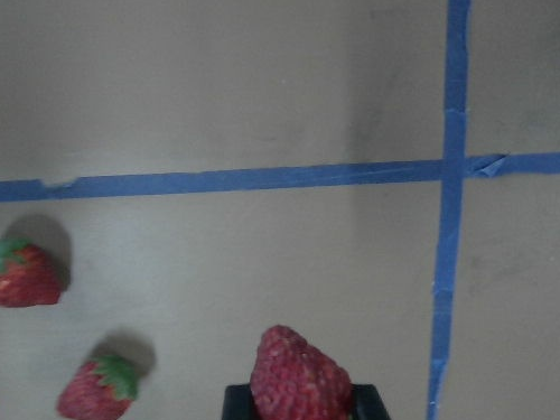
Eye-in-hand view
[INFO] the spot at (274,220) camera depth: 0.24 meters
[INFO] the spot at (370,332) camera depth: 0.26 meters
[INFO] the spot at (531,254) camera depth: 0.25 meters
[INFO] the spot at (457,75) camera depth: 0.23 meters
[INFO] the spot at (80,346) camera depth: 0.26 meters
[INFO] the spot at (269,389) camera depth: 0.14 meters
